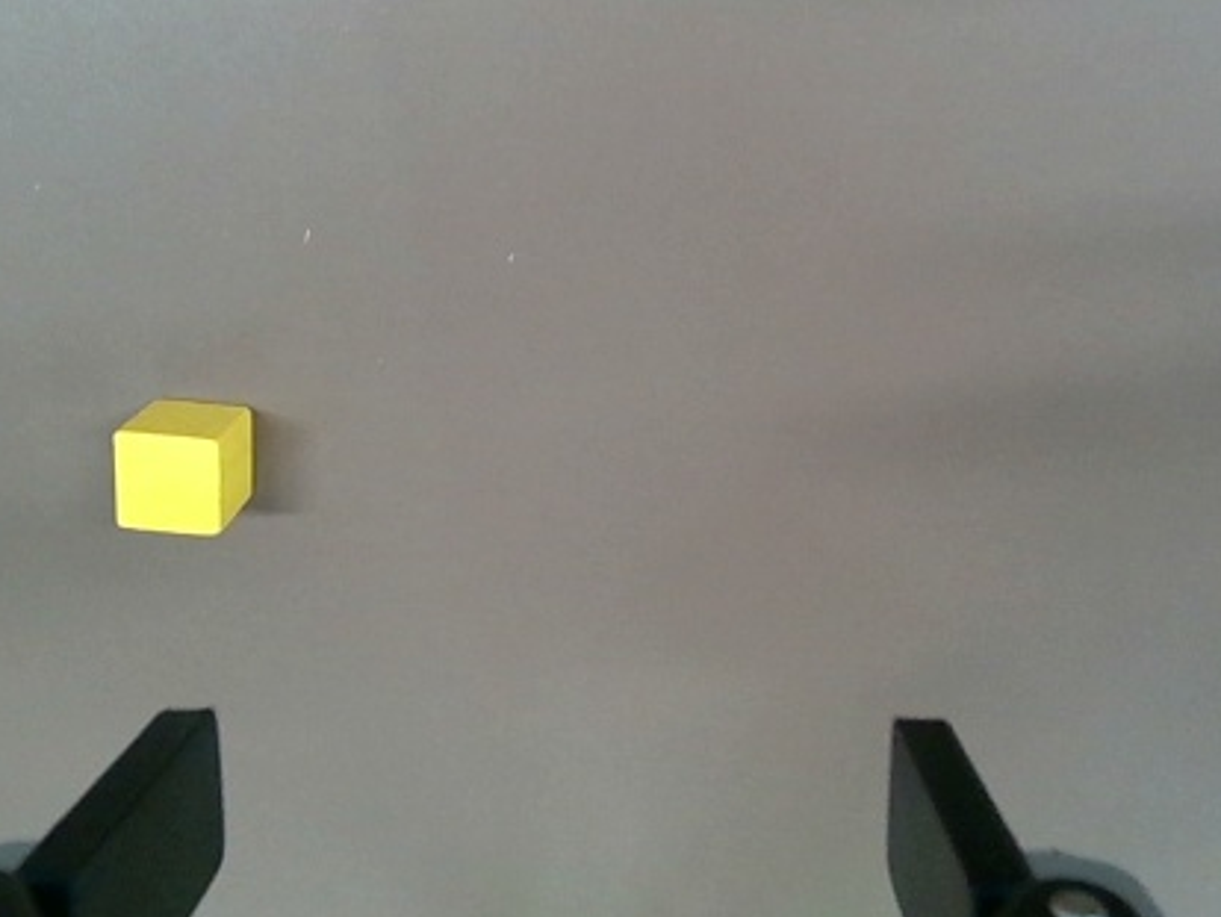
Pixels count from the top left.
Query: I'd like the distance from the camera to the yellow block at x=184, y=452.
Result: 524 mm
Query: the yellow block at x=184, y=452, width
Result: 61 mm
